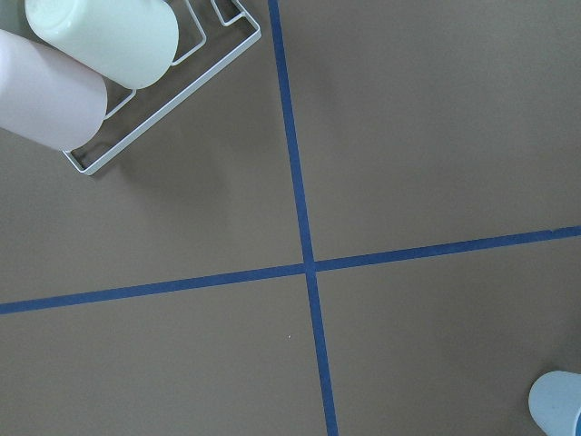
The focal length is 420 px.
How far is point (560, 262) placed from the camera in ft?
1.316

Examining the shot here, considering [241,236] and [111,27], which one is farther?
[241,236]

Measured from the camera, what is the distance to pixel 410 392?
1.300 ft

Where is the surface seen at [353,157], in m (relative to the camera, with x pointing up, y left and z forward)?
(0.062, -0.061, 0.415)

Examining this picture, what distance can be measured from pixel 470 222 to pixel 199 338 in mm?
284

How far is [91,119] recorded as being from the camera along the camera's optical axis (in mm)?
327

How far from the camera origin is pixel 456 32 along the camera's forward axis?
422 millimetres

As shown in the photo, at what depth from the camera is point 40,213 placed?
420 millimetres

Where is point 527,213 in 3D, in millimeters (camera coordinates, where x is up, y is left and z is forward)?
(7, -228, 406)

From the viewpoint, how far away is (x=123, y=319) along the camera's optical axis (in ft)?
1.343

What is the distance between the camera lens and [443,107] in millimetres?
416

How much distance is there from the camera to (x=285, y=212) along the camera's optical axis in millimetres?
413

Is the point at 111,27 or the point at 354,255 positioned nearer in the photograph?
the point at 111,27

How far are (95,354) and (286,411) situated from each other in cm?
19.1

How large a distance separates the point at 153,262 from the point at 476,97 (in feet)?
1.166

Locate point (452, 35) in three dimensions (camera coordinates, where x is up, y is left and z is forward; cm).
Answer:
(18.5, -16.2, 42.2)

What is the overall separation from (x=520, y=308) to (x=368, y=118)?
233 mm

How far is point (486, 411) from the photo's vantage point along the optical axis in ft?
1.288

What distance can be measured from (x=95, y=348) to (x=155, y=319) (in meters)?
0.064

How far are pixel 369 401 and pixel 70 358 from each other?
28.9 centimetres

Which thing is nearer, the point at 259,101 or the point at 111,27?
the point at 111,27
